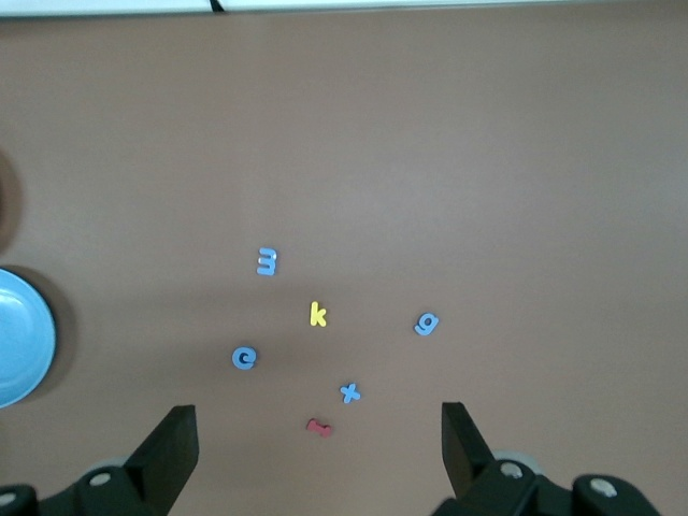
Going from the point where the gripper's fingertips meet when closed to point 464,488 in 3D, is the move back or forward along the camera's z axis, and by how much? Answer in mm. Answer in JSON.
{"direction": "back", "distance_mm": 47}

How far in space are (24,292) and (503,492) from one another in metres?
0.675

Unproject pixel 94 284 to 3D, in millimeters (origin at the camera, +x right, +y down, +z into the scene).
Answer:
(-355, 35, 581)

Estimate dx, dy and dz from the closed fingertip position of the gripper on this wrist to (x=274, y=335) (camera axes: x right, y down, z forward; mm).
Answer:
(-91, 48, 425)

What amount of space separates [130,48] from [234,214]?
0.268 metres

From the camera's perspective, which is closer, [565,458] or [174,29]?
[174,29]

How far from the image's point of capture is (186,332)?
58.7cm

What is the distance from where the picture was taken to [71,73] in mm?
568

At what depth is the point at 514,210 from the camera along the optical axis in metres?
0.588

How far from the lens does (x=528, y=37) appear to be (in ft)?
1.892

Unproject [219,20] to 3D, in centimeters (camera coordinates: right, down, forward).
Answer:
(-17.4, -32.9, 56.8)

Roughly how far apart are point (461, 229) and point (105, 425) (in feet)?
1.901

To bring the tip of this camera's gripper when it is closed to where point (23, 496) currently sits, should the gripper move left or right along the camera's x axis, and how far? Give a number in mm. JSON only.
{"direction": "left", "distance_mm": 65}

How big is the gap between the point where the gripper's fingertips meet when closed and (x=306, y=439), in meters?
0.479

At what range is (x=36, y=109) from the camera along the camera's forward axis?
0.569 m

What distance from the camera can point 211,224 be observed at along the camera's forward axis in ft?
1.903

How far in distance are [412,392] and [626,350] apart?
0.319 meters

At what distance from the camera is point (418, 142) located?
22.86 inches

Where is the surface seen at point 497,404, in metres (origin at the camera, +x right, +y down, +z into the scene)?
(0.219, 0.210, 0.600)

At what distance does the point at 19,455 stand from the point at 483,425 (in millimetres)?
666

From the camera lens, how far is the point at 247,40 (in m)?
0.570

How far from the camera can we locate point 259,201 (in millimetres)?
580

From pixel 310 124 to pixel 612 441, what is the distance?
636mm
